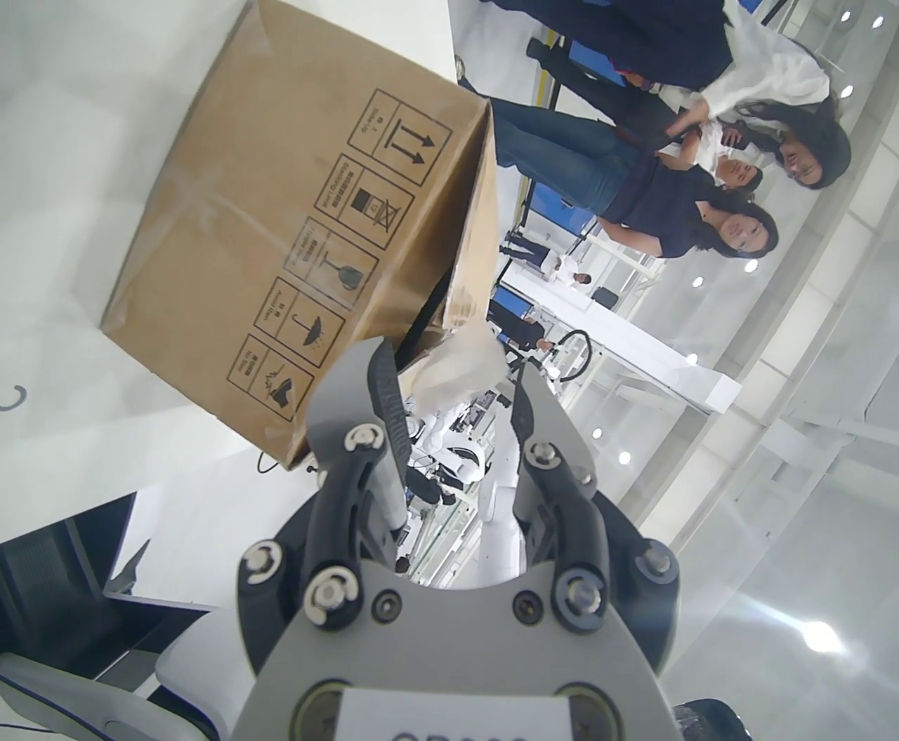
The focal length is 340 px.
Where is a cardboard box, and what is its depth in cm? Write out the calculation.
Location: (294, 231)
Opposite edges: (233, 429), (412, 62)
Apparent span = √((412 − 233)² + (429 − 62)²) = 408 px
Real span ≈ 23.3 cm
Depth = focal length × real span / apparent span = 340 × 23.3 / 408 = 19.4 cm
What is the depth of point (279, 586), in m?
0.063
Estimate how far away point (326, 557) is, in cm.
6.4
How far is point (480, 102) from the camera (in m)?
0.167
